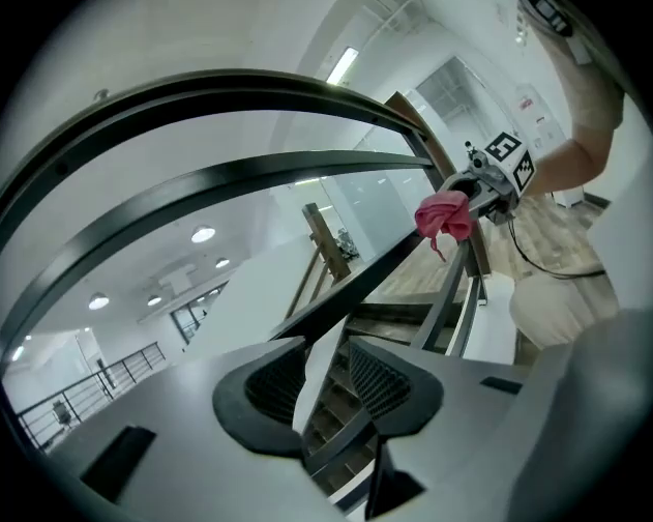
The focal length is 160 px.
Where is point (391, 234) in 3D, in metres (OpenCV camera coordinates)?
(1.477, -0.601, 3.355)

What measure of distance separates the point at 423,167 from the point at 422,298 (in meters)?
0.97

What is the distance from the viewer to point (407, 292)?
1.31 m

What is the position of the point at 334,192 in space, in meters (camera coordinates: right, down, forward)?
(0.198, -1.699, 3.660)

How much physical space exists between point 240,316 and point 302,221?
2073 mm

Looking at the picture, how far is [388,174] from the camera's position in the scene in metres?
2.79

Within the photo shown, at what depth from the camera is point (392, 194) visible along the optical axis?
2.92m

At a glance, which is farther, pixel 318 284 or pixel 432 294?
pixel 318 284

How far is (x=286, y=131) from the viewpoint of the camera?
1.67 m

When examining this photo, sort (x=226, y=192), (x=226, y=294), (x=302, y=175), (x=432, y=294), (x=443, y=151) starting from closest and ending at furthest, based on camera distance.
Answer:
(x=226, y=192), (x=302, y=175), (x=443, y=151), (x=432, y=294), (x=226, y=294)

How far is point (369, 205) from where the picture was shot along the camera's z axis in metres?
3.47

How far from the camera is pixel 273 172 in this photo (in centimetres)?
17.9

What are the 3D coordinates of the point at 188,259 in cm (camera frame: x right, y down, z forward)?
(-508.3, -5.4, 473.9)

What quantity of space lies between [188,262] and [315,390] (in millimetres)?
6142

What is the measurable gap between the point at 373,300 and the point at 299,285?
0.80 meters

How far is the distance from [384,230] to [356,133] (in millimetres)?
2284

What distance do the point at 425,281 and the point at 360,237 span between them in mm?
2572

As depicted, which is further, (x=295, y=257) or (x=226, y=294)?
(x=295, y=257)

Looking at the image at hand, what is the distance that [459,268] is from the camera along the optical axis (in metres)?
0.37

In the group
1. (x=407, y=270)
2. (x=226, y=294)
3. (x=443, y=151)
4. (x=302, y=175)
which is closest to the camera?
(x=302, y=175)

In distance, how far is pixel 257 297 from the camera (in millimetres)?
1507

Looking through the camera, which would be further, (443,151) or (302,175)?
(443,151)

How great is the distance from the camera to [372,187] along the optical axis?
10.577 ft
